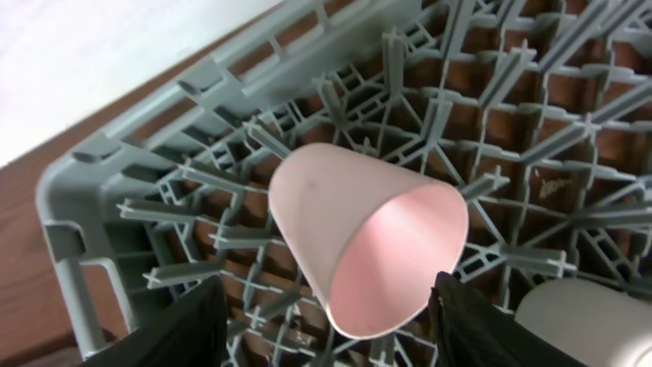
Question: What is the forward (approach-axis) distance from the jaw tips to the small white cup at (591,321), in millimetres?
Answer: I'd say 61 mm.

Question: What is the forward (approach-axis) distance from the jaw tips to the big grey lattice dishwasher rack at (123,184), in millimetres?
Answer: I'd say 183 mm.

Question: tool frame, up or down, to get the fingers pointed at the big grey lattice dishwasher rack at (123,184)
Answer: Move down.

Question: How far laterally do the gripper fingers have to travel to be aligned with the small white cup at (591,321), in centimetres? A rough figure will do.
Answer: About 15 cm right, I think.

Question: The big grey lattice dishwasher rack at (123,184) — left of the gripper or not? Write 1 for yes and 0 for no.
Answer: 1

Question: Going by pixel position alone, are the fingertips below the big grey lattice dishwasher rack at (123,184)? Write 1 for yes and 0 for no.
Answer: 1.

